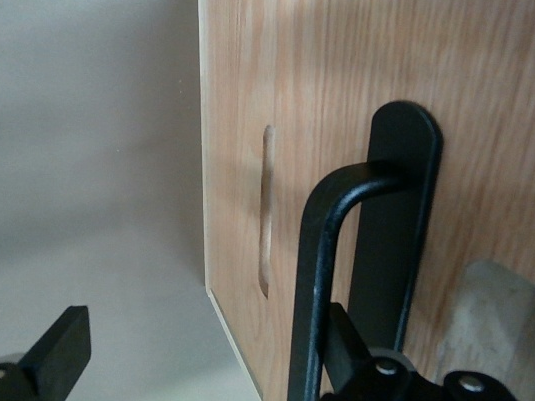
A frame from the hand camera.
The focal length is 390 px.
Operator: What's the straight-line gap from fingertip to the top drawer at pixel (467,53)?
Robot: Distance from the claw tips to the top drawer is estimated at 12.8 cm.
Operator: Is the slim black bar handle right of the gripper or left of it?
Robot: The lateral correction needed for the slim black bar handle is to the right.
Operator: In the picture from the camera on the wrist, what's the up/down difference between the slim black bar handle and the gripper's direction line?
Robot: In the eye-in-hand camera, the up/down gap between the gripper's aim and the slim black bar handle is 2.7 cm up.
